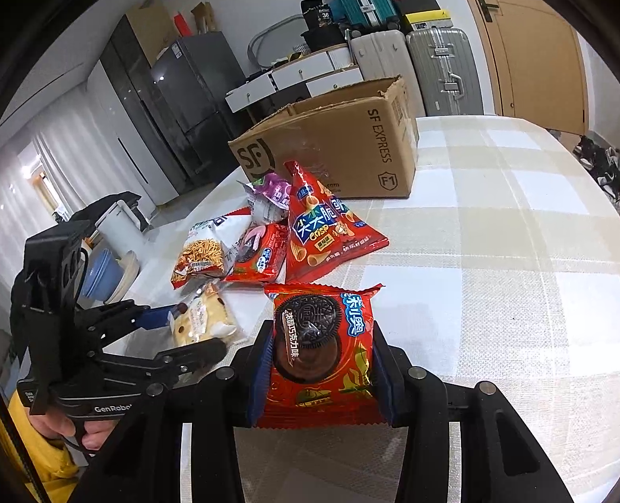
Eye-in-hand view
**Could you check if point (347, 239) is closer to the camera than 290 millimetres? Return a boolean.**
true

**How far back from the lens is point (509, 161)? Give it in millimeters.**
226

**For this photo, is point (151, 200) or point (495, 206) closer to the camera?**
point (495, 206)

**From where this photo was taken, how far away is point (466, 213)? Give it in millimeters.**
196

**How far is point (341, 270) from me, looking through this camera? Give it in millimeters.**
207

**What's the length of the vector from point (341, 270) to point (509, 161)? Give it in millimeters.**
277

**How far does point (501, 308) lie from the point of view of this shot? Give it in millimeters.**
123

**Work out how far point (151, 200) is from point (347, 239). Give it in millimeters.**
4066

